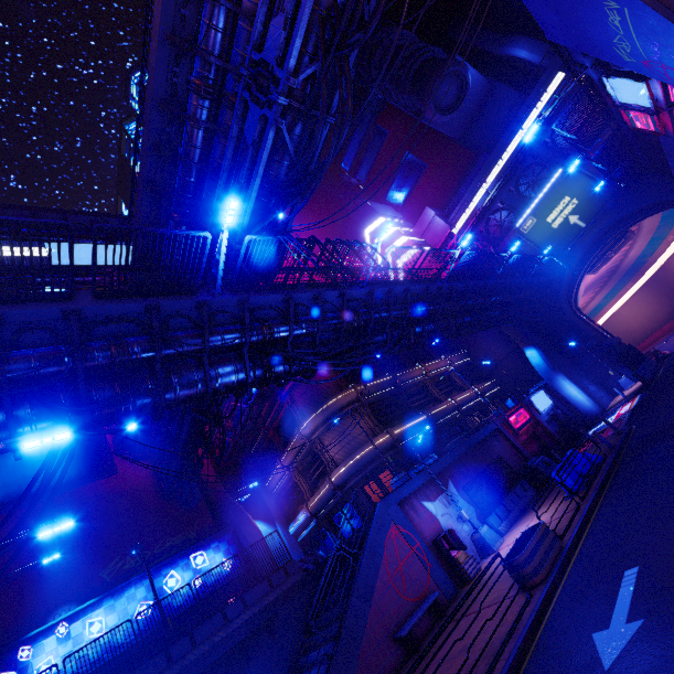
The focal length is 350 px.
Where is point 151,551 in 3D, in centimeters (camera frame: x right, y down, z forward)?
(-1199, 1386, 2279)

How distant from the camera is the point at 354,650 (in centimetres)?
1194

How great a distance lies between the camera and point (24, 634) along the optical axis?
711 inches

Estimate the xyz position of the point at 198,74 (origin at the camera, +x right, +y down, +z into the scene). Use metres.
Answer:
(-4.72, -8.91, 12.04)

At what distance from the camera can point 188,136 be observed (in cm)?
1238

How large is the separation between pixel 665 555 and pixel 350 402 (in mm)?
22300

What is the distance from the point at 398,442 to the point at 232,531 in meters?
13.6

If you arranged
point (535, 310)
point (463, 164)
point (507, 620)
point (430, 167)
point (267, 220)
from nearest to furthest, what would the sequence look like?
point (507, 620) < point (267, 220) < point (535, 310) < point (463, 164) < point (430, 167)

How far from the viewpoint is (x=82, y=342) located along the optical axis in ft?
30.5

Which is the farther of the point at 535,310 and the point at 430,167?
the point at 430,167

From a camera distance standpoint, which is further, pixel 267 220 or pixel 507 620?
pixel 267 220

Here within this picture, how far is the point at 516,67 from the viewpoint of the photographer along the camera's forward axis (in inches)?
1944

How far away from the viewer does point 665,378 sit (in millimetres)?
24992

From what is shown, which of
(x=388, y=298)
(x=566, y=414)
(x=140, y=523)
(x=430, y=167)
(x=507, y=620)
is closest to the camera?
(x=507, y=620)

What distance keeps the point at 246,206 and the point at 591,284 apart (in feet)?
194

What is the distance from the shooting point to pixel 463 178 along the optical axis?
5137 centimetres

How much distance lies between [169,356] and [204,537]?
1934 centimetres

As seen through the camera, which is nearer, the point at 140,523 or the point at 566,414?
the point at 140,523

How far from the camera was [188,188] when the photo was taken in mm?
14316

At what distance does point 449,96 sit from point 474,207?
12515 millimetres

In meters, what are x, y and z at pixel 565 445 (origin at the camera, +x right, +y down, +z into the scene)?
(17.55, 8.32, 27.05)

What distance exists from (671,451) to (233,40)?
21.2m

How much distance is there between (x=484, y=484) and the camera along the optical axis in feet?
65.8
